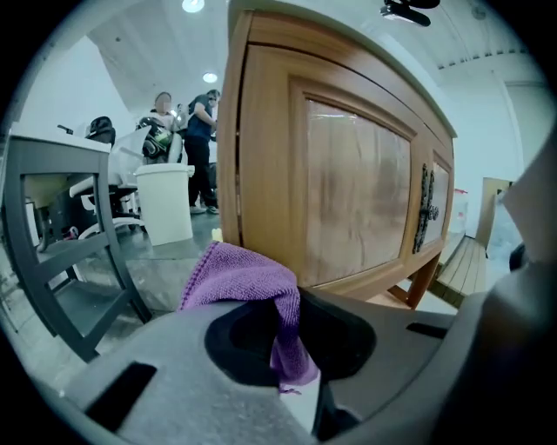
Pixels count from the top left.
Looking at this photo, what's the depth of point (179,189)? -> 0.543 m.
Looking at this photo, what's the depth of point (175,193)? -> 0.530 m.
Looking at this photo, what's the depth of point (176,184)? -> 0.525 m.
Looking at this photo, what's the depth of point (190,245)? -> 0.542 m.
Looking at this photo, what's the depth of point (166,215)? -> 0.520 m.
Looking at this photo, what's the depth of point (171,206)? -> 0.526 m.
